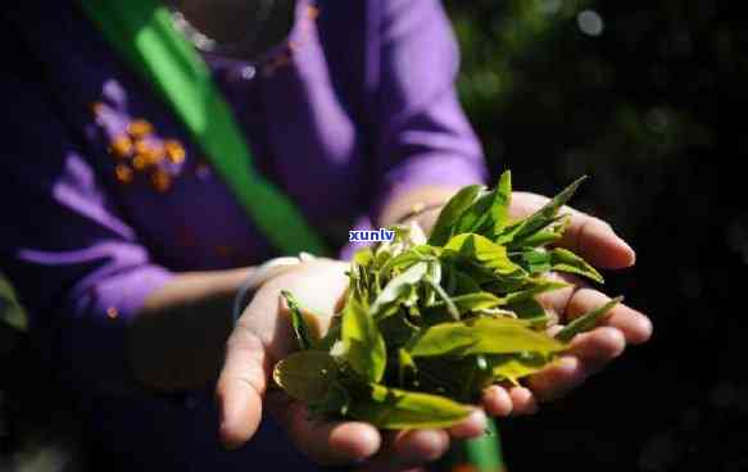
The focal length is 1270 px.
Q: At what distance from the camera does the tea leaf at 481,339 appear, in cm?
A: about 63.3 cm
Q: Identify the larger of the pile of tea leaves and the tea leaf at 481,339.
A: the pile of tea leaves
